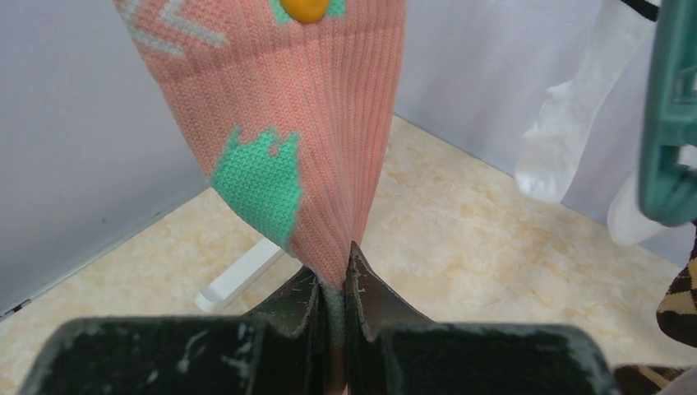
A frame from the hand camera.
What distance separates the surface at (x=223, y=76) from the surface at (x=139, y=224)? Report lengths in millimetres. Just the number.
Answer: 541
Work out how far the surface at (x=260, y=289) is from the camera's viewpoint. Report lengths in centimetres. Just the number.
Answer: 45.5
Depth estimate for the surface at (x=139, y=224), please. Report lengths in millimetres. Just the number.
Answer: 533
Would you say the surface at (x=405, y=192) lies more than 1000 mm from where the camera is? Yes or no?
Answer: no
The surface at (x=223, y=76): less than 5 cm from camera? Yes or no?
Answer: no
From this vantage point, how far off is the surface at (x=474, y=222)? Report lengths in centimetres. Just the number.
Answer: 53.4
